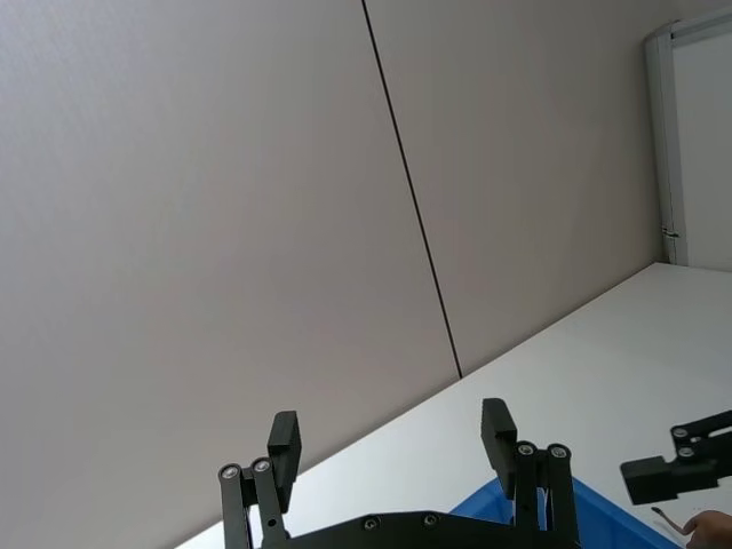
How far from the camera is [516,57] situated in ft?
1.912

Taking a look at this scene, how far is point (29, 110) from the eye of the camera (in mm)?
363

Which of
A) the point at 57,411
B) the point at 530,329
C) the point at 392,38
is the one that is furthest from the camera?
the point at 530,329

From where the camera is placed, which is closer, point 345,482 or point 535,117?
point 345,482

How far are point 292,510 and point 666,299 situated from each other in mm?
583

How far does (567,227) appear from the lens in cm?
66.6

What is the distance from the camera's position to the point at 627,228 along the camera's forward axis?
2.391 feet

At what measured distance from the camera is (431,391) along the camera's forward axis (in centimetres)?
58.5

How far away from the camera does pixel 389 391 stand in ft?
1.818

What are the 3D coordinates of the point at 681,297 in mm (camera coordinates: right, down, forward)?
(449, 43, 640)

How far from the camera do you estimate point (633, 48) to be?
2.231ft

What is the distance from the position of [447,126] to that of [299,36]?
0.202 metres

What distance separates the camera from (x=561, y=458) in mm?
147

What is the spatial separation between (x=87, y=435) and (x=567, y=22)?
29.58 inches

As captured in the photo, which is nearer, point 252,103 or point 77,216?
point 77,216

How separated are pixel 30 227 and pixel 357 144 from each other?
31.6 cm

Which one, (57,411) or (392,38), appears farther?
(392,38)

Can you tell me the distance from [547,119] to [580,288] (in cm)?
26.3

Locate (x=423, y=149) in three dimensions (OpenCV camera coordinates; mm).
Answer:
(67, -142, 540)

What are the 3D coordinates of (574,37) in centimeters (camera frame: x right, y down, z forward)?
(28.9, -32.2, 62.3)

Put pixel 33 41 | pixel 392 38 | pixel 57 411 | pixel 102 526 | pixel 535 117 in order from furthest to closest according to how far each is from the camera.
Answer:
pixel 535 117 > pixel 392 38 > pixel 102 526 > pixel 57 411 > pixel 33 41

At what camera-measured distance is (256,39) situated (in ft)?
1.442

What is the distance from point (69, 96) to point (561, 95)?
0.586 m
